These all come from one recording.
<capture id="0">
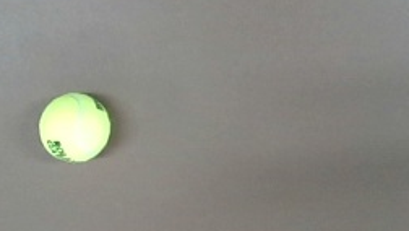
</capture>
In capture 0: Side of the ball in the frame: left.
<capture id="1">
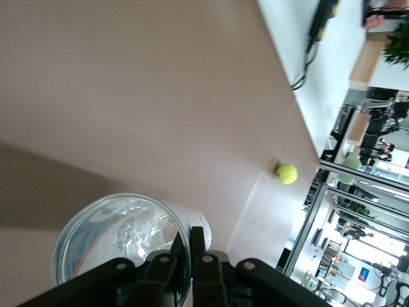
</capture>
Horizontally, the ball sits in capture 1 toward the right.
